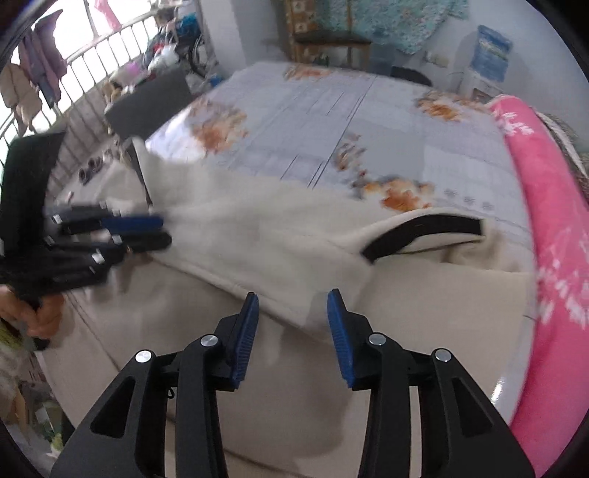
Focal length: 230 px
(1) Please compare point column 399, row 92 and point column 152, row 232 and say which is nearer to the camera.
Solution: point column 152, row 232
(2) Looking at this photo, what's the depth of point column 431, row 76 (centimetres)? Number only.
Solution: 106.6
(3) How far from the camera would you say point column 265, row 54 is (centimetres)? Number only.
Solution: 124.9
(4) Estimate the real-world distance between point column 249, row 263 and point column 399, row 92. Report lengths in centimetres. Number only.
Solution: 40.6
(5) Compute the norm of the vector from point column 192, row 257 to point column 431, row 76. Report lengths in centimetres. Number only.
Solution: 186.6
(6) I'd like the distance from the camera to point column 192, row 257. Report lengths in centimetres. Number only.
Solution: 16.7
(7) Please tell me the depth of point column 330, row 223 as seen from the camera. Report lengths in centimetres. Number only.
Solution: 16.2
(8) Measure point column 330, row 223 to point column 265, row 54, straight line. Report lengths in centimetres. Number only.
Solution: 178.1
